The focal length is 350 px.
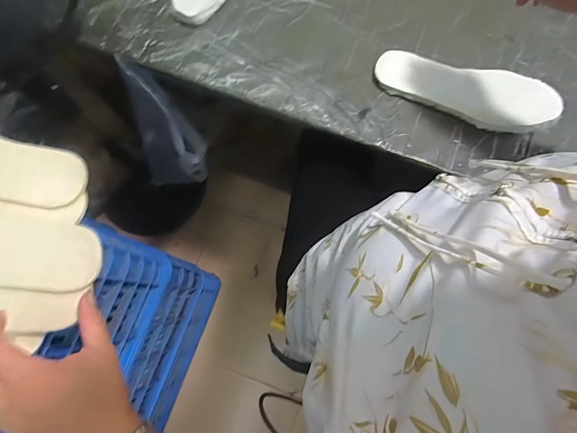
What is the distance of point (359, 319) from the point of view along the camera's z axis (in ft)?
0.81

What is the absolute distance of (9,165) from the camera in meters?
0.38

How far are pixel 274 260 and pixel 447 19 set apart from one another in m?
0.88

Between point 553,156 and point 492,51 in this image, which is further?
point 492,51

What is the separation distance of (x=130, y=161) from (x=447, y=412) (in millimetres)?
1132

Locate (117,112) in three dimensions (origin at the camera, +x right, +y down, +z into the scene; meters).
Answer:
(-0.475, -0.289, 0.976)

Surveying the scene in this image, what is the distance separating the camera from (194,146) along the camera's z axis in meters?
0.71

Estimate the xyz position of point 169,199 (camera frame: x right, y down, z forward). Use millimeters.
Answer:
(-423, -61, 1253)

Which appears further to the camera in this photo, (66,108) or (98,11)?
(66,108)

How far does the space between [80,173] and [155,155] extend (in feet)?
1.53

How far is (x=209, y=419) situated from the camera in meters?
1.09

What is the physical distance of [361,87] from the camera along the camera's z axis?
21.37 inches

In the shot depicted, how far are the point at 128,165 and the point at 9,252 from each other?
0.79m

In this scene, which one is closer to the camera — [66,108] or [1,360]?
[1,360]

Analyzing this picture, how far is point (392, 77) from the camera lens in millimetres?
528

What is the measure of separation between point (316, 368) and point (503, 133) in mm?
430

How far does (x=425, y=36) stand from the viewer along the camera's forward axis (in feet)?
1.84

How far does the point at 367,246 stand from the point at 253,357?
100.9cm

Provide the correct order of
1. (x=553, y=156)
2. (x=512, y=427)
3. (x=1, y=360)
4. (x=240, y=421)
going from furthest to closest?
(x=240, y=421)
(x=553, y=156)
(x=1, y=360)
(x=512, y=427)

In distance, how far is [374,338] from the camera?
0.763 feet

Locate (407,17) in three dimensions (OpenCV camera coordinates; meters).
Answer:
(0.196, -0.329, 0.584)

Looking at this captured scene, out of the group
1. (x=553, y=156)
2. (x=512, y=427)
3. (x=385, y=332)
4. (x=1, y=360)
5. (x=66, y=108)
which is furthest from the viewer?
(x=66, y=108)

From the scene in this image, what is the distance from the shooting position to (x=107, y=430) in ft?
0.91
